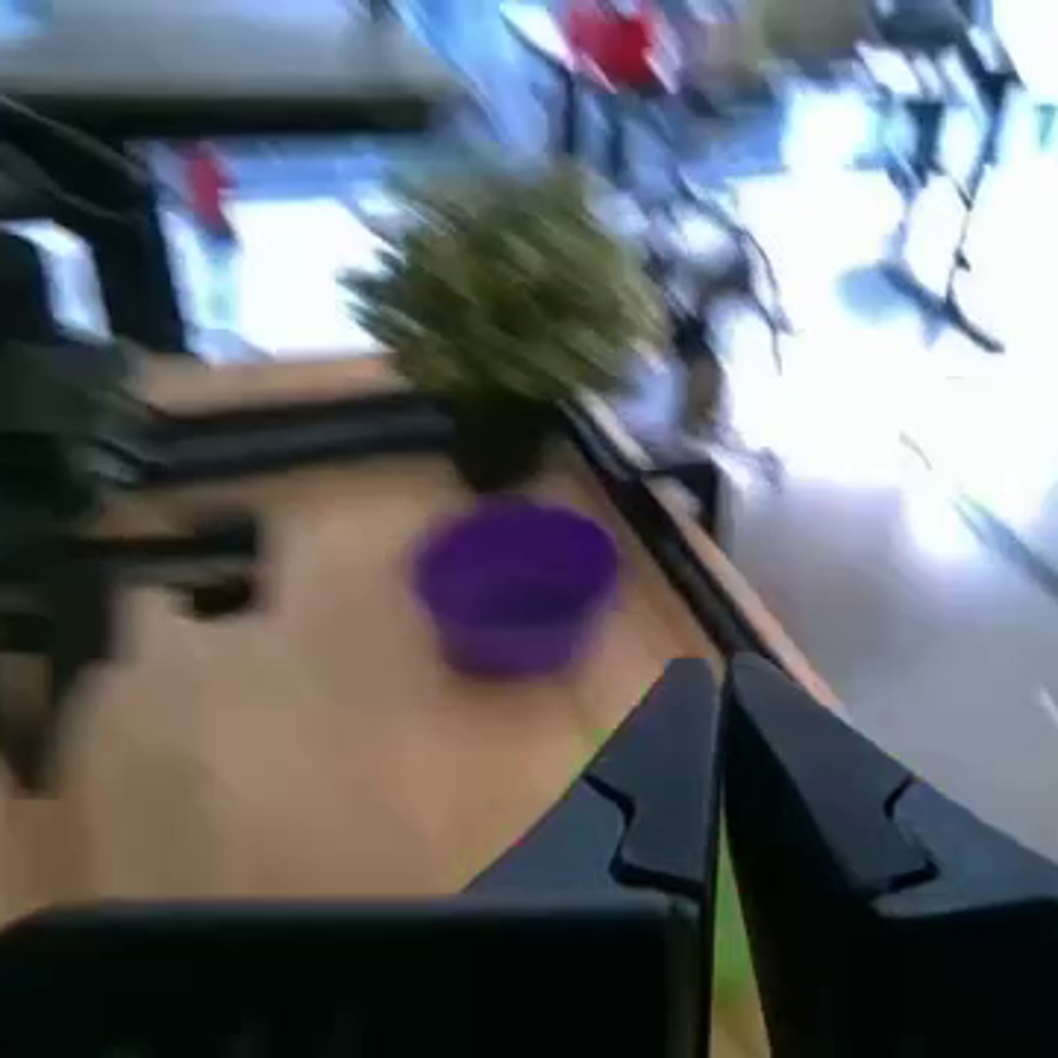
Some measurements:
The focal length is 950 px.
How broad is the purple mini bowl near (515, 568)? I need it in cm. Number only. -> 10.8
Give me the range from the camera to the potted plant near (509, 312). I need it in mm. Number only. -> 538
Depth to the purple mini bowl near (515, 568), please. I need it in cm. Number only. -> 56.6
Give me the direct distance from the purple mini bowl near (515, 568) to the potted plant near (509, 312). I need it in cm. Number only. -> 14.8
